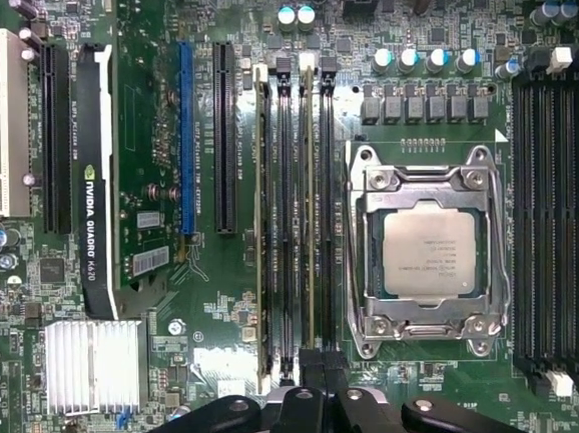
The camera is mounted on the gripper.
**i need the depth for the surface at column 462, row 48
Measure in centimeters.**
Around 19.1 cm.

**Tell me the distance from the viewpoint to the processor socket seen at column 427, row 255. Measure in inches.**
Around 7.3 in.

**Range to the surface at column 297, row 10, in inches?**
Around 7.5 in.

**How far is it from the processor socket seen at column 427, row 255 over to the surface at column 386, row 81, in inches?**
Around 3.4 in.

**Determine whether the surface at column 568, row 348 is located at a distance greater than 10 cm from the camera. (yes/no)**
Yes.

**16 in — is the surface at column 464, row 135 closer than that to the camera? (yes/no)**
Yes.

